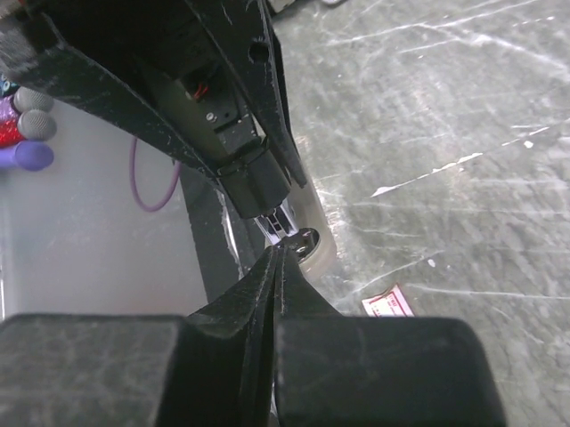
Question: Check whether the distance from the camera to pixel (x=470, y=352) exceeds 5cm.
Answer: no

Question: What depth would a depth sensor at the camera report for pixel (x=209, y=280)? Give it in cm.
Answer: about 42.4cm

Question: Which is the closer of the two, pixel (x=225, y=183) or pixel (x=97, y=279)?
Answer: pixel (x=225, y=183)

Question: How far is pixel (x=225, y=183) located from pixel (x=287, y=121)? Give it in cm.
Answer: about 4.1cm

